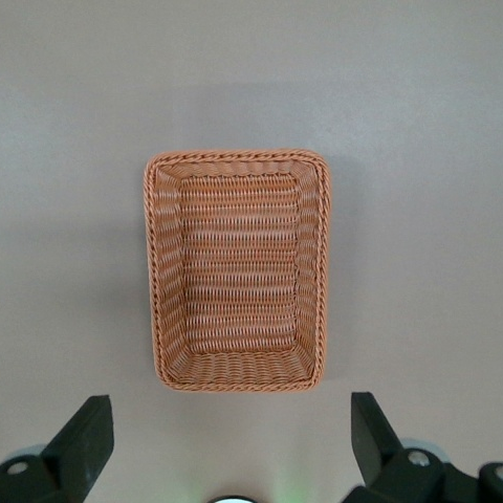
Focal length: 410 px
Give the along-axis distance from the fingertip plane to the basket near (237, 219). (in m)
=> 0.44 m.
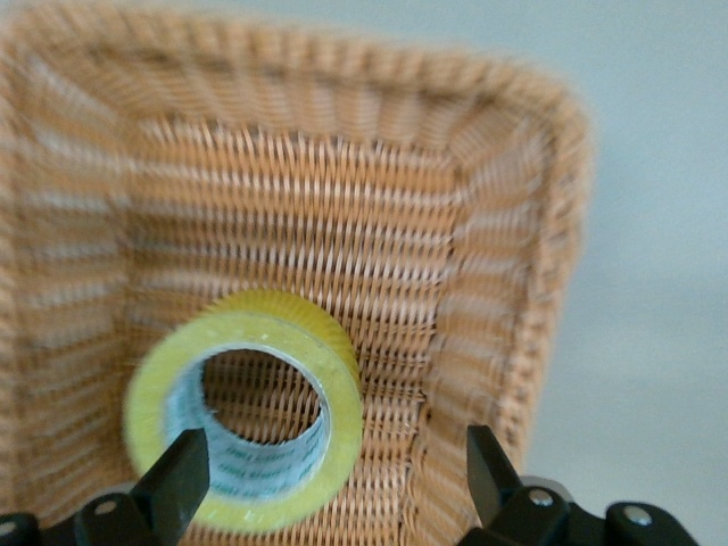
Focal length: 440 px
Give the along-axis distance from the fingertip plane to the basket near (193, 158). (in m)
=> 0.08 m.
